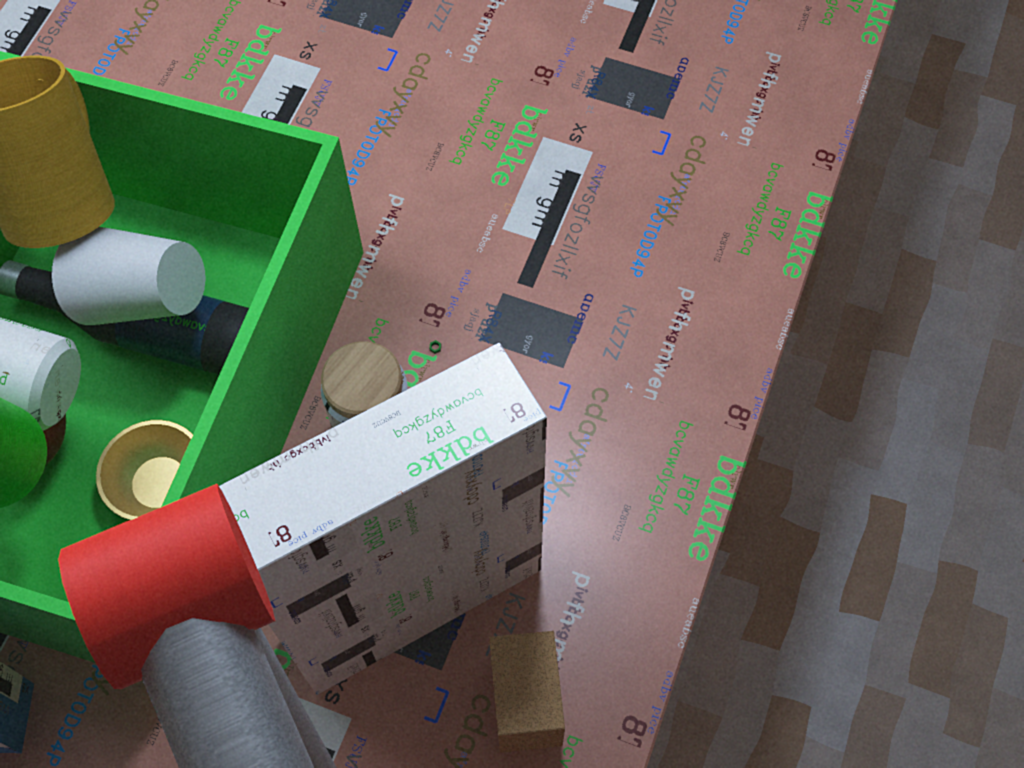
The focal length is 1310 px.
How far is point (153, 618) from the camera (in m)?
0.51
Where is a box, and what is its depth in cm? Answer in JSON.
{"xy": [398, 517], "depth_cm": 76.3}
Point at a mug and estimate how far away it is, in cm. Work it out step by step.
Location: (47, 156)
Opposite edges: (57, 60), (57, 244)
Size in pixels = 244 − 60 = 184 px
True size ≈ 13.4 cm
Distance = focal length × true size ÷ size in pixels = 1310 × 13.4 ÷ 184 = 95.4 cm
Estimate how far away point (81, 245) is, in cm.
99.1
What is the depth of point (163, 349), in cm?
106.1
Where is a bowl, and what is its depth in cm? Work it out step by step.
Location: (141, 466)
Opposite edges: (116, 512), (157, 421)
Size in pixels = √((157 − 116)² + (512 − 421)²) = 100 px
True size ≈ 7.9 cm
Distance = focal length × true size ÷ size in pixels = 1310 × 7.9 ÷ 100 = 103.5 cm
